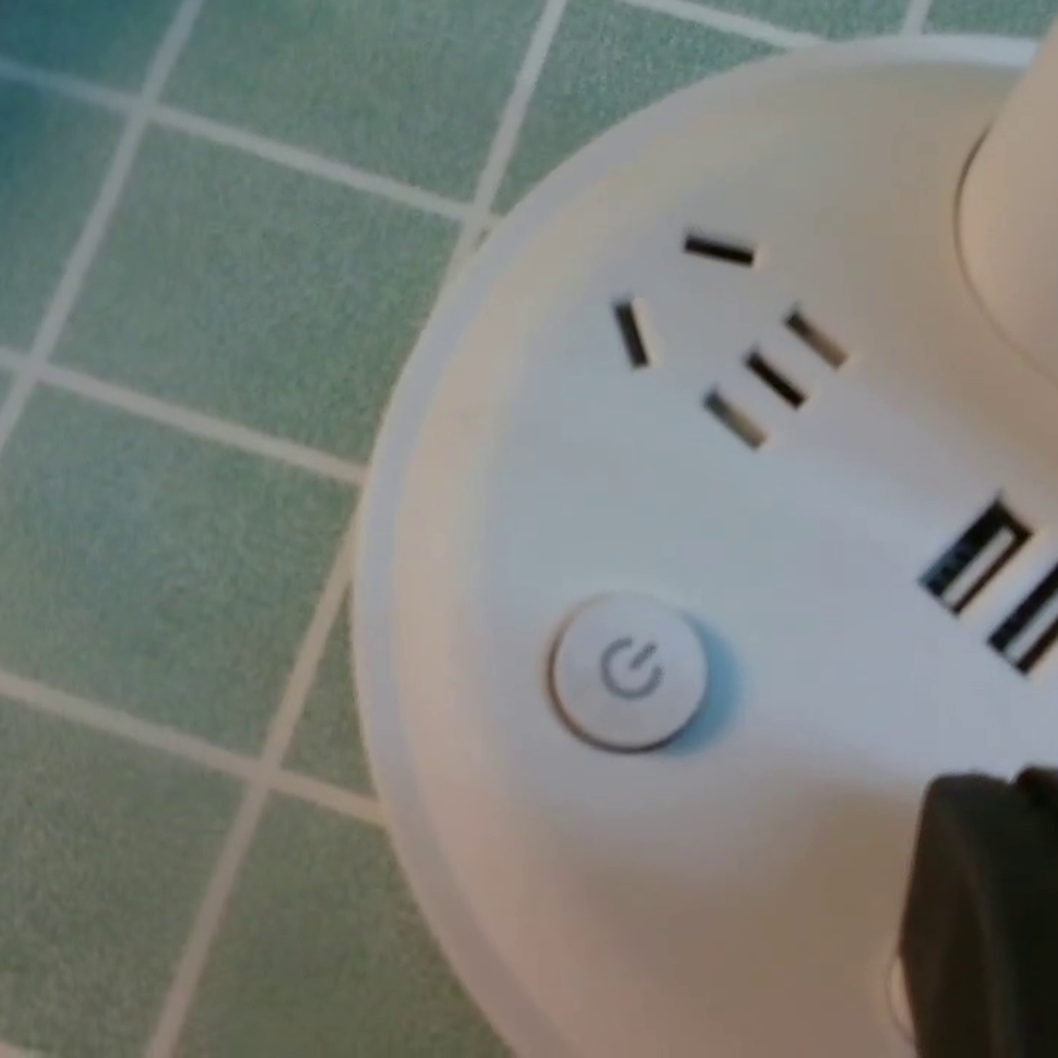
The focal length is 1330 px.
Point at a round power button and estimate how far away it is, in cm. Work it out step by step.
Location: (631, 651)
Edges: (550, 672), (707, 672)
Size in pixels = 707 − 550 = 157 px
True size ≈ 1.5 cm
Depth = focal length × true size / size in pixels = 1330 × 1.5 / 157 = 12.7 cm
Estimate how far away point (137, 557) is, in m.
0.16
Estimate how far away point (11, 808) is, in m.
0.16
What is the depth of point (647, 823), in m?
0.13
